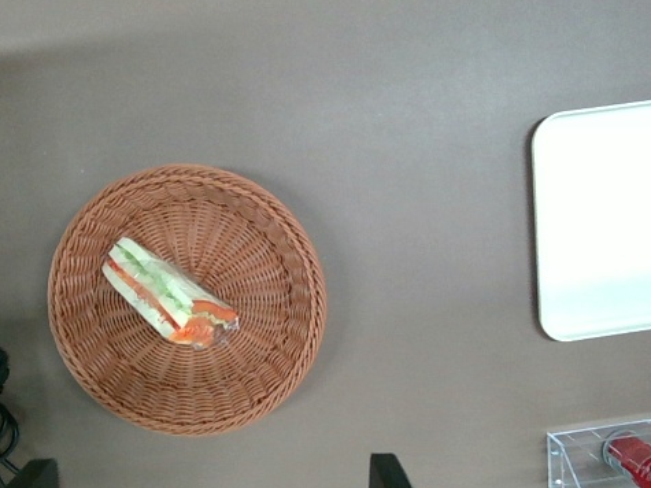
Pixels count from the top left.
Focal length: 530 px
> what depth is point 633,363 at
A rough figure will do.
0.67 m
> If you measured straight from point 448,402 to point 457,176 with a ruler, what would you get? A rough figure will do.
0.27 m
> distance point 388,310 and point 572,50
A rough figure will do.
0.35 m
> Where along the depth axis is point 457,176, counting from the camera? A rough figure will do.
0.62 m
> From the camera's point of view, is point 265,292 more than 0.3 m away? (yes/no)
yes
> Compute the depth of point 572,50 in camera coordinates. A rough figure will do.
0.62 m
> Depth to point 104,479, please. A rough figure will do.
0.62 m
